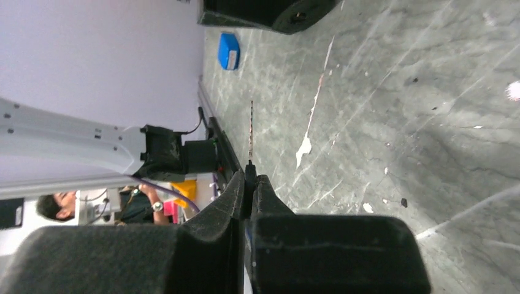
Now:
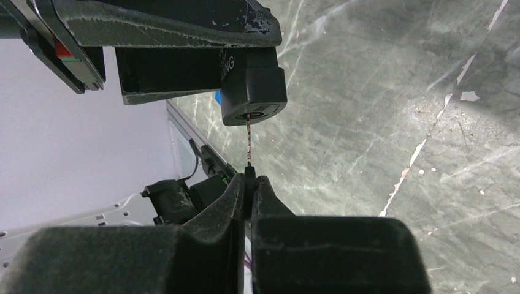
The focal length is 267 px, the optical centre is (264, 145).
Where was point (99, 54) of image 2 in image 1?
moved
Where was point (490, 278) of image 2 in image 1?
[371, 178]
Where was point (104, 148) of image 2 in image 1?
[136, 111]
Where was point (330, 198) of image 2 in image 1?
[276, 135]
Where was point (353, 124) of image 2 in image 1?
[294, 45]
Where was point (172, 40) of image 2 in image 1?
moved
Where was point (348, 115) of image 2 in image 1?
[292, 38]
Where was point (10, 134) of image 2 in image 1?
[69, 76]
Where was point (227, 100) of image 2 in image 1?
moved
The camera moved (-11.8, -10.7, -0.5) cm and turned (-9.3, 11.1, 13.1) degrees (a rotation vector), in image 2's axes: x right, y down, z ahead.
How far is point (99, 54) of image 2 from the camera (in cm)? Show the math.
In image 1: it moved, so can't triangulate
Depth by eye ≈ 11.7 cm
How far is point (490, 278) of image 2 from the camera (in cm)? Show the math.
In image 1: (371, 178)
Lens distortion: small
Corrected for the turn = (371, 178) rotated by (9.3, -11.1, -13.1) degrees = (314, 116)
Disparity in x = 314 - 490 = -176 px
Pixels from centre = 314 - 264 = 50 px
Depth = (focal length * move right - pixels from centre * move ahead) / disparity = (267 * (-11.8) - 50 * (-0.5)) / (-176) = (-3150.6 - (-25)) / (-176) = -3125.6 / (-176) = 17.8 cm
